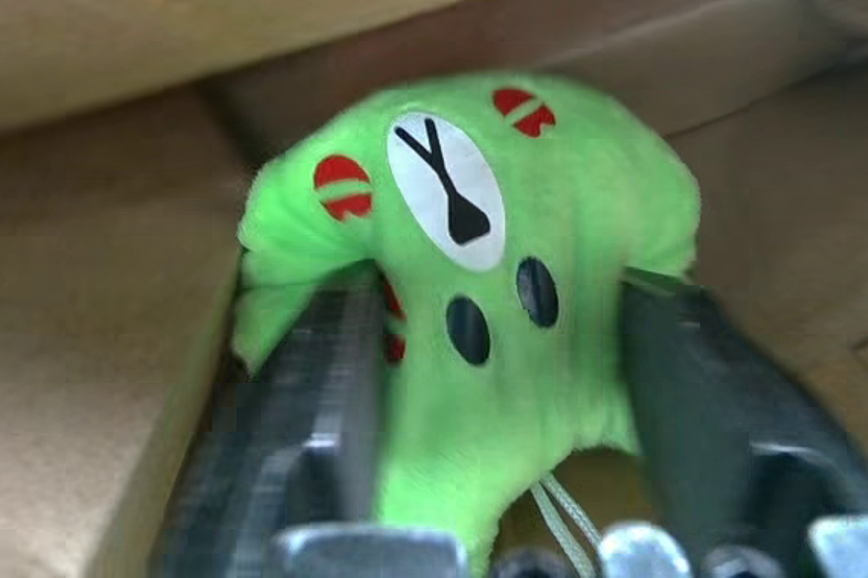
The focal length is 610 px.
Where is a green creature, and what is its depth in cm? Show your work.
Pixel: (502, 195)
Endpoints: (339, 116), (620, 448)
Span in the image = sqrt((620 - 339)**2 + (448 - 116)**2) = 435 px
True span ~ 6.9 cm
Distance = focal length * true span / span in the image = 610 * 6.9 / 435 = 9.7 cm
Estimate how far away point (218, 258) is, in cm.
9.9
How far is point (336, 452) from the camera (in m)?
0.062
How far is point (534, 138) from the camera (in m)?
0.097
